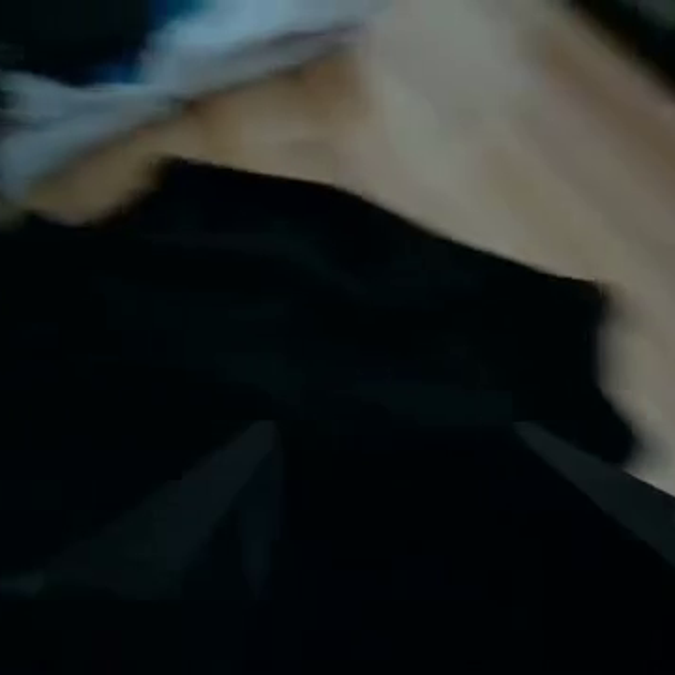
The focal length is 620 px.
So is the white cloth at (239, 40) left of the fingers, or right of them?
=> Left.
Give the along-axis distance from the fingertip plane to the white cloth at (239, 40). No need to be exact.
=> About 26 centimetres.
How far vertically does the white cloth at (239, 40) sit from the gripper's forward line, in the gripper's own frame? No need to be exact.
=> Up: 9 centimetres.
